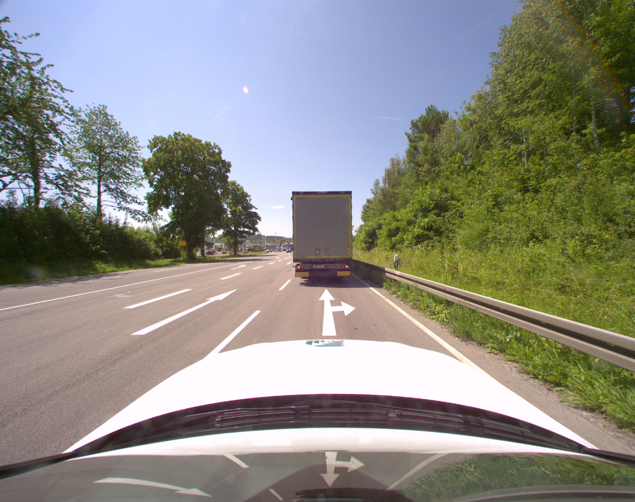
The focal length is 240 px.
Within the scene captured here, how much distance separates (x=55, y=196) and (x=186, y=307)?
24.3 m

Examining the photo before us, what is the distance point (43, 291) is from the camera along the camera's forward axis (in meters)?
9.29

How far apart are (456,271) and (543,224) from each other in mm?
3168

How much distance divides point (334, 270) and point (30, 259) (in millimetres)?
21985

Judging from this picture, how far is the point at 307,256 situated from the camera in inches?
401

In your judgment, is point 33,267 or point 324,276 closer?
point 324,276

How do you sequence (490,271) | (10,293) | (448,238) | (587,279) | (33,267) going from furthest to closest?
(33,267) → (448,238) → (10,293) → (490,271) → (587,279)

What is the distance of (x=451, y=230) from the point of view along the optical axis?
14899mm

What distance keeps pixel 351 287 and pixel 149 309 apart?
21.8 feet

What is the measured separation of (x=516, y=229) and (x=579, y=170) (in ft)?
9.19

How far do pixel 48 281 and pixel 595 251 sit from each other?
23.2m

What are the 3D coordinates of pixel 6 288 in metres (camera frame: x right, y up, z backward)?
(-14.12, -1.71, -10.62)

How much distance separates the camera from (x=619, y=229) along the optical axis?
6268 mm

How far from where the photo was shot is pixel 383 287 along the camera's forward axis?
9.28 meters

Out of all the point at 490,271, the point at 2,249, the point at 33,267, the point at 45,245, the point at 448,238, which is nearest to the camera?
the point at 490,271

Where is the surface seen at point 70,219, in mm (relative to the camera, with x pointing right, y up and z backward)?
(-21621, 2582, -20454)

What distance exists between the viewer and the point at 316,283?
418 inches

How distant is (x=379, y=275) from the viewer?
36.8 ft

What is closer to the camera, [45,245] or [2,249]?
[2,249]

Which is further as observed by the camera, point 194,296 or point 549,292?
point 194,296

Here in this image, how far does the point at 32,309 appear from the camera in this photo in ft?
20.7

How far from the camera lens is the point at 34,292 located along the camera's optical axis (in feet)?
29.2

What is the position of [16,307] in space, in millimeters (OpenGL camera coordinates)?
(-8367, -1571, -6502)
